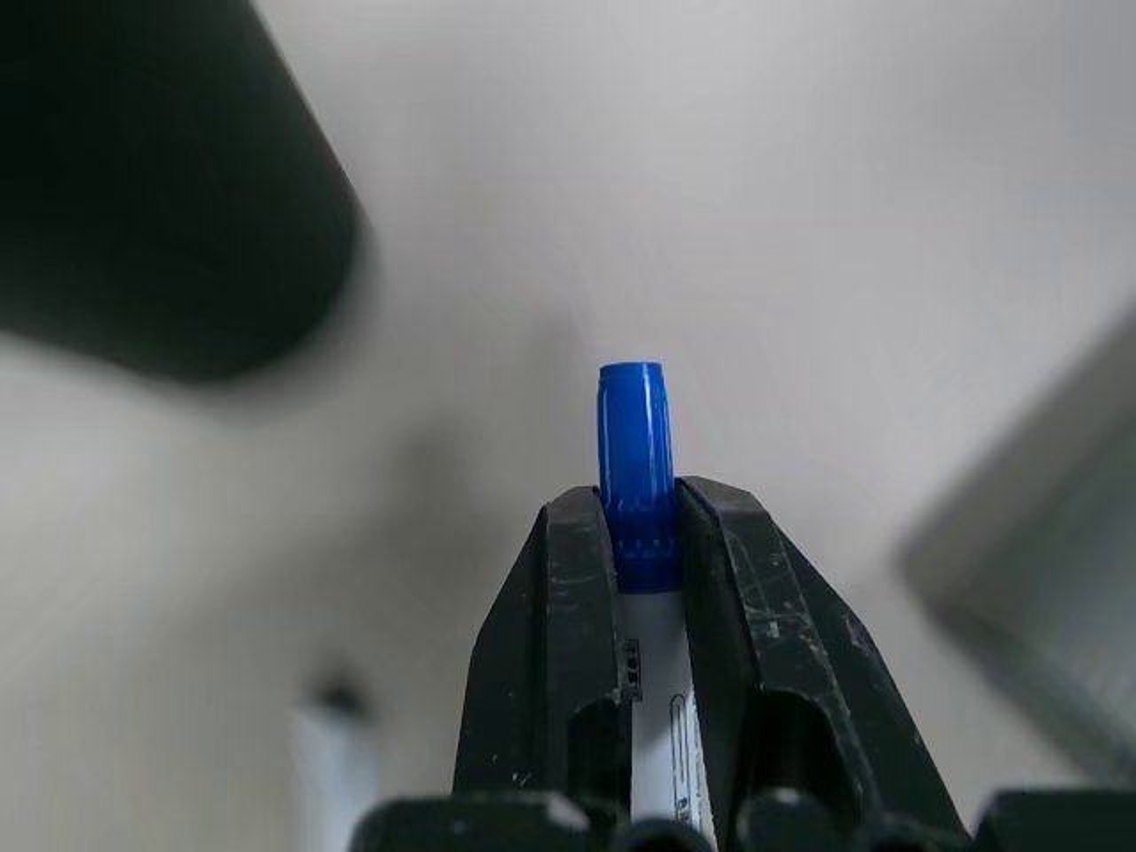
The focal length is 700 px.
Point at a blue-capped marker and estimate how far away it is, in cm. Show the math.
Location: (634, 462)
Edges: (628, 362), (645, 592)
Size in the image = sqrt((645 - 628)^2 + (592 - 362)^2) = 231 px
Physical size: about 3.4 cm
Distance = focal length * physical size / size in the image = 700 * 3.4 / 231 = 10.3 cm
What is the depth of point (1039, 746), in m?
0.14
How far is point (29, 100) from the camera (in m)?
0.08
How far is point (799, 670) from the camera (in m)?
0.06
